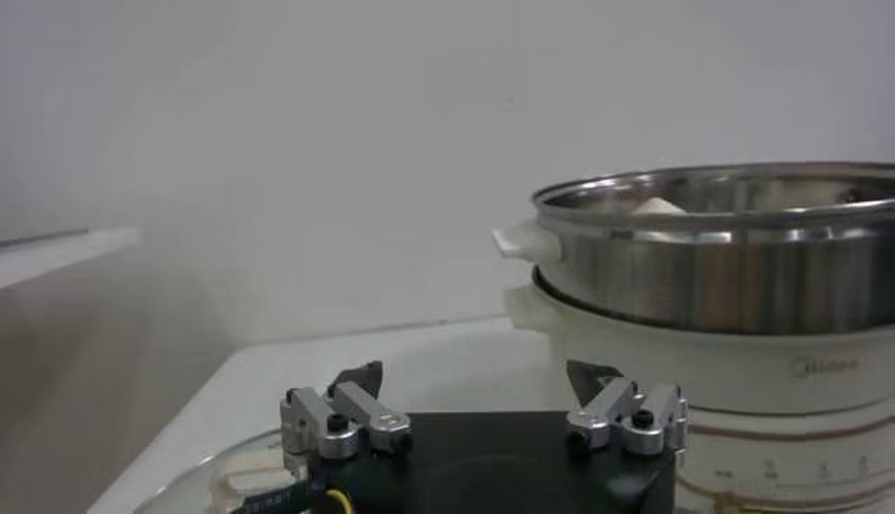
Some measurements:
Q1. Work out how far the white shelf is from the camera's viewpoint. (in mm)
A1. ~430 mm

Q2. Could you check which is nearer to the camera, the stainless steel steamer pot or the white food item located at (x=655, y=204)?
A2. the stainless steel steamer pot

